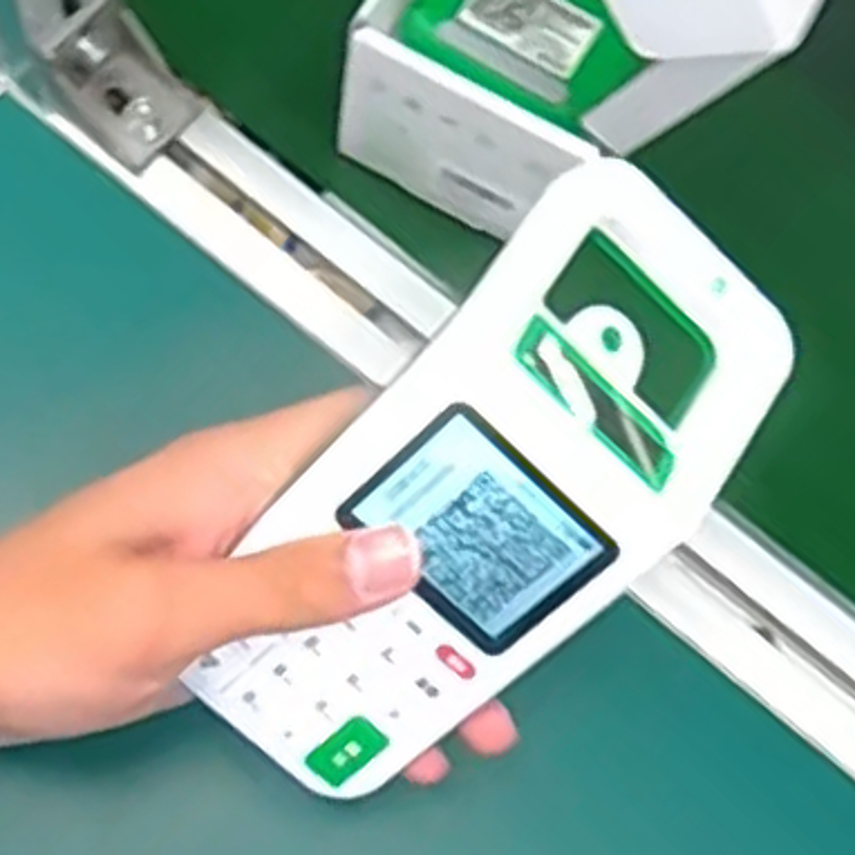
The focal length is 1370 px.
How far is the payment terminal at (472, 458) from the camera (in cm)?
34.9
